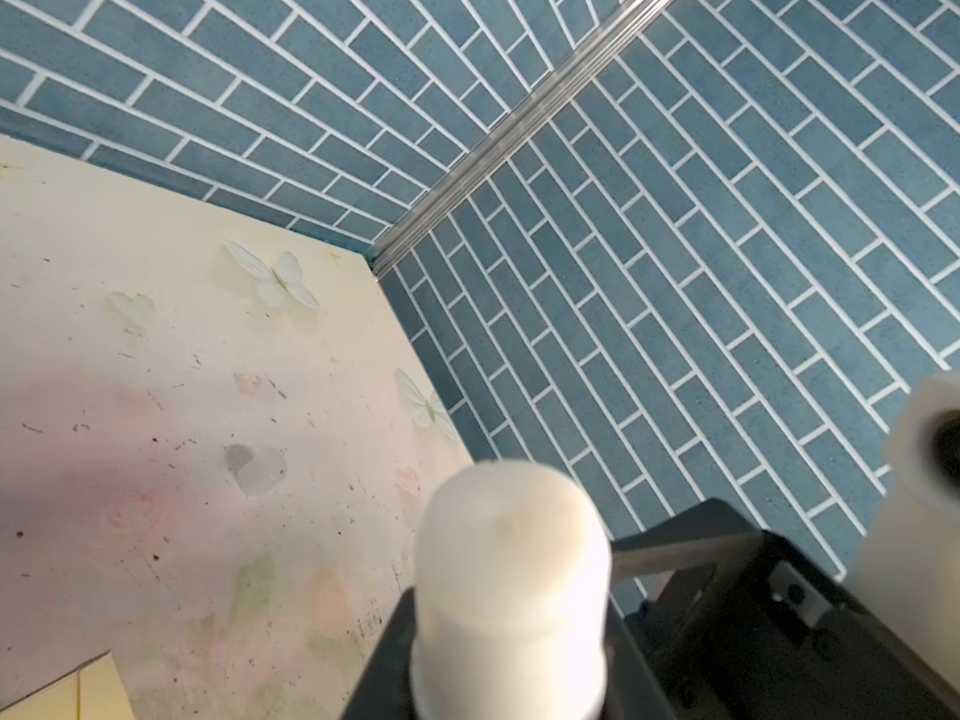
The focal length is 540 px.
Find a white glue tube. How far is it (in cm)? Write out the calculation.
Position in the image: (512, 550)
Edge pixels: (415, 595), (605, 602)
Size in pixels = √((605 - 415)² + (602 - 595)²) = 190 px
Real size ≈ 2.2 cm
Distance from the camera = focal length · real size / size in pixels = 540 · 2.2 / 190 = 6.3 cm
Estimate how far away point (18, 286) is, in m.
0.359
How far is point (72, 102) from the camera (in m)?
0.458
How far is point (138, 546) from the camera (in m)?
0.321
